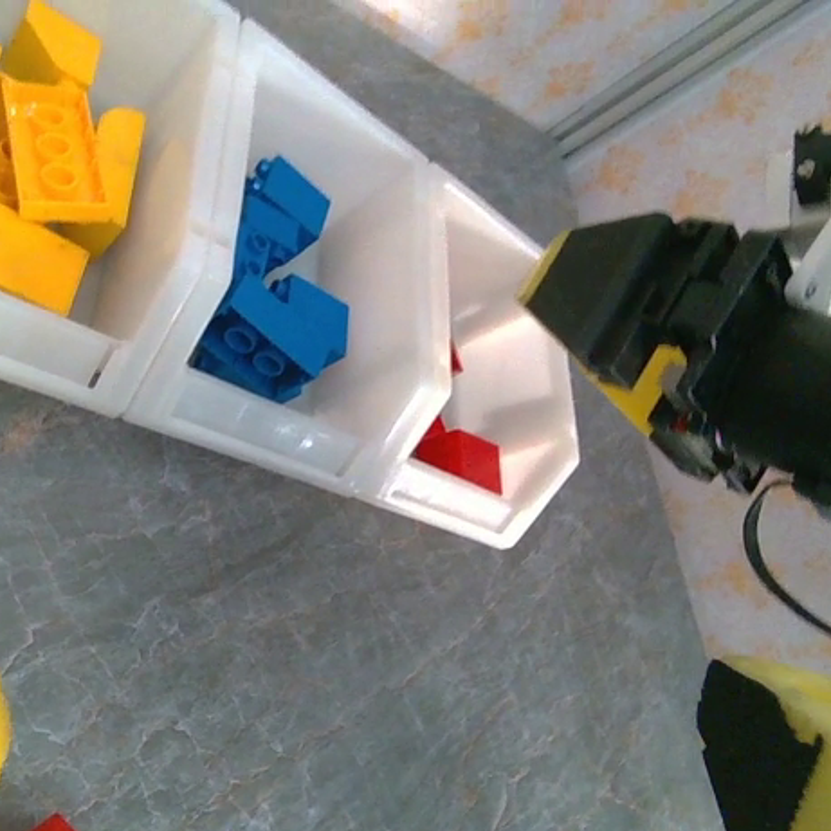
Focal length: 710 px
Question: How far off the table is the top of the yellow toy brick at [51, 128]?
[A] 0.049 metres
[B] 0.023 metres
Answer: [A] 0.049 metres

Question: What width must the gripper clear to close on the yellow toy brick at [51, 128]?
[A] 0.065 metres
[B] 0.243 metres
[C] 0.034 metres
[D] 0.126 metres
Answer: [C] 0.034 metres

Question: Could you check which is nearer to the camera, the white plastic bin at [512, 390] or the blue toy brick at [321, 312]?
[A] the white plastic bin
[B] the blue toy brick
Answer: [B] the blue toy brick

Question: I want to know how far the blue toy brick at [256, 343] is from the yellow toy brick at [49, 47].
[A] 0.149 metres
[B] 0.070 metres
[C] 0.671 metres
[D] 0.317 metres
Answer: [A] 0.149 metres

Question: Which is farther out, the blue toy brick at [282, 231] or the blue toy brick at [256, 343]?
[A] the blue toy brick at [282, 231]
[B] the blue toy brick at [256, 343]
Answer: [A] the blue toy brick at [282, 231]

